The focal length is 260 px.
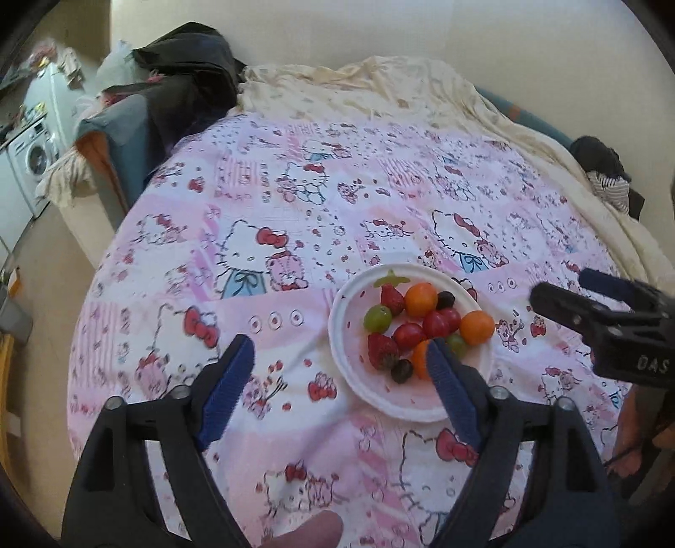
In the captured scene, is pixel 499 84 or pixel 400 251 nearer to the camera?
pixel 400 251

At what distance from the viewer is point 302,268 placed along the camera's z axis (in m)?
0.31

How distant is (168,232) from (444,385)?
34.5 cm

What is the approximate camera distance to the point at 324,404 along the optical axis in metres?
0.21

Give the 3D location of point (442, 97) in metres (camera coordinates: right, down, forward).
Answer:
(0.532, -0.895, 1.044)

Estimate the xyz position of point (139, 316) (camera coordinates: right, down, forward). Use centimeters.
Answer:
(-21.6, 5.0, 21.7)

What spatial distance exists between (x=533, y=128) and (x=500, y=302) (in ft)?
3.32

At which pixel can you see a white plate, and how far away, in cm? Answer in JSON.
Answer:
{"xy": [344, 337], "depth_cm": 26.6}

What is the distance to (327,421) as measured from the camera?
0.20 meters

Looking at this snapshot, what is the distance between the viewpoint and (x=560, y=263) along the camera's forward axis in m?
0.38

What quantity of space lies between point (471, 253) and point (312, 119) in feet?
2.16

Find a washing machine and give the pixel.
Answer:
[33,159]

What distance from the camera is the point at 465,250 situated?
0.37 metres

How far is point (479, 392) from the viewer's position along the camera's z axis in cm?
7.1

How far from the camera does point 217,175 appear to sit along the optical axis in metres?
0.38

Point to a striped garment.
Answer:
(612, 186)

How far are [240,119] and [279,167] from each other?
254mm

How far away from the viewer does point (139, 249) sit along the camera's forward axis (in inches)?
10.07

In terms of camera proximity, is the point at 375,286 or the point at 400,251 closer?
the point at 375,286

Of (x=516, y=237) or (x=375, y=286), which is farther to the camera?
(x=516, y=237)
